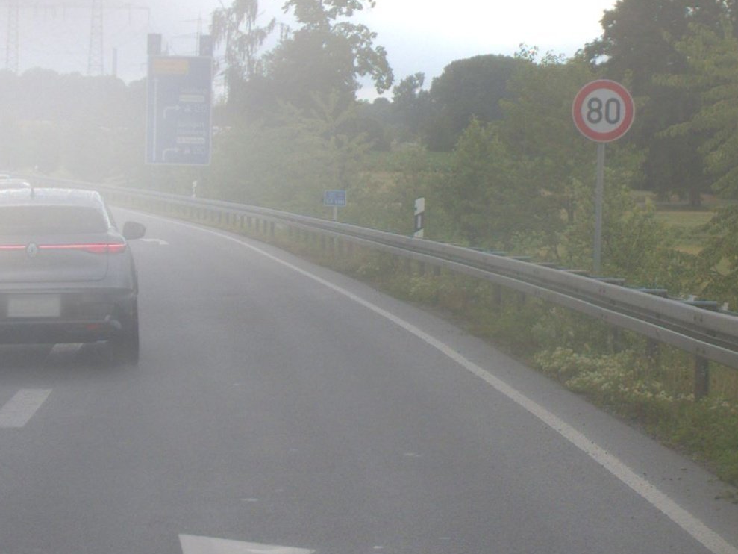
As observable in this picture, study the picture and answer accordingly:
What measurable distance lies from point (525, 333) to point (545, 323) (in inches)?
8.8

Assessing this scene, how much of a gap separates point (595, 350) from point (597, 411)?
555 centimetres

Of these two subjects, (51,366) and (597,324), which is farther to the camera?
(597,324)

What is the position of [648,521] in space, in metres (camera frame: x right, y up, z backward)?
(1.25, -1.09, -11.56)

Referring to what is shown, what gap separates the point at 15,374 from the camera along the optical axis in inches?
793

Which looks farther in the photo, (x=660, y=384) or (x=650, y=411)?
(x=660, y=384)

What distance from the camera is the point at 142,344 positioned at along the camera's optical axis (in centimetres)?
2023

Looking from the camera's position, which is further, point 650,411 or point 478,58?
point 478,58

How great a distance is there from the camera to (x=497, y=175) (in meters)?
73.3

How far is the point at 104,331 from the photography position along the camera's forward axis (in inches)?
790

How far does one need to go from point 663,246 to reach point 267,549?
138 ft

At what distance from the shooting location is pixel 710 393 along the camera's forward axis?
18317 millimetres

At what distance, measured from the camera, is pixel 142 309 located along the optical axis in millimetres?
20173

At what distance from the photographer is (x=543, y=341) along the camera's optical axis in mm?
23497

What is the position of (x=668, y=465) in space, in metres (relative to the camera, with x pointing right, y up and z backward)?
(1.62, -1.01, -13.92)

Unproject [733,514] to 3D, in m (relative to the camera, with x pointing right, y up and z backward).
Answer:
(1.65, -1.07, -11.68)

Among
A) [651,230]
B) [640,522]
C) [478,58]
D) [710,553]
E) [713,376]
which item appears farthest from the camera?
[651,230]

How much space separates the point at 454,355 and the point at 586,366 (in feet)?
5.99

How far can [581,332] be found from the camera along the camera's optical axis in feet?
75.4

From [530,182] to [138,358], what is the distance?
4450 cm

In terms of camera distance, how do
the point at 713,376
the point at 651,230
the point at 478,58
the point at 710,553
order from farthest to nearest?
the point at 651,230
the point at 478,58
the point at 713,376
the point at 710,553

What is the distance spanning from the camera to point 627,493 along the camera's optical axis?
41.8 ft

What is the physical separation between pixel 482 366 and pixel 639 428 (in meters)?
5.20
